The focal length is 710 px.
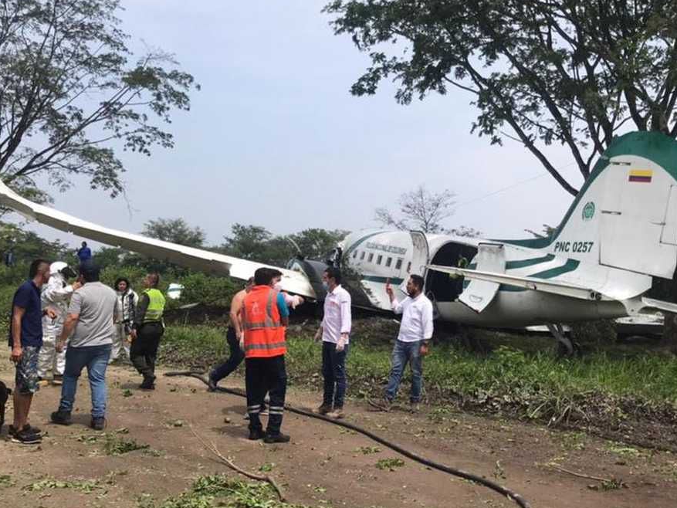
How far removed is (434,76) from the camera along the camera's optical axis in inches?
741

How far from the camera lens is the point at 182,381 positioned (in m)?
10.7

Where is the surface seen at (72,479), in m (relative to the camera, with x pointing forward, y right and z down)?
(5.71, -2.12, 1.81)

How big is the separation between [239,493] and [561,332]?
33.0 ft

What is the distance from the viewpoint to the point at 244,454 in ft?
22.1

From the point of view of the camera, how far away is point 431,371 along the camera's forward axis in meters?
10.2

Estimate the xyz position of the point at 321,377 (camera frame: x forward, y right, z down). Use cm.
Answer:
(1082, -26, 190)

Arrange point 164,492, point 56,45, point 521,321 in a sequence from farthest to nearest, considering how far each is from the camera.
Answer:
point 56,45 → point 521,321 → point 164,492

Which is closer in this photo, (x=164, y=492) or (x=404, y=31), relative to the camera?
(x=164, y=492)

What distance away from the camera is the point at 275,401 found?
23.7 feet

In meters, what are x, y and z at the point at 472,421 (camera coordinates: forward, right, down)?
(8.38, 1.60, 1.99)

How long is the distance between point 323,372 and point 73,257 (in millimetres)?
25202

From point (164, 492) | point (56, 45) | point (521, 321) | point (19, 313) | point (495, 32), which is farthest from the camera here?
point (56, 45)

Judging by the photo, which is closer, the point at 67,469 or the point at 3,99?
the point at 67,469

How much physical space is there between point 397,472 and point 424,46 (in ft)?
46.2

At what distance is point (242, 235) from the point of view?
57889 mm

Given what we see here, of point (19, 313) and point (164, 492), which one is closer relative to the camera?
point (164, 492)

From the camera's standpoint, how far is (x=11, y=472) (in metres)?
5.88

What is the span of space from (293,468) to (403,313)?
340cm

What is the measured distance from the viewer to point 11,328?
6916mm

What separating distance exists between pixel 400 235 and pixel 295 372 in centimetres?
747

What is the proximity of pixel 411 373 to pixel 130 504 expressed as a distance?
549cm

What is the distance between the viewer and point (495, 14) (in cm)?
1760
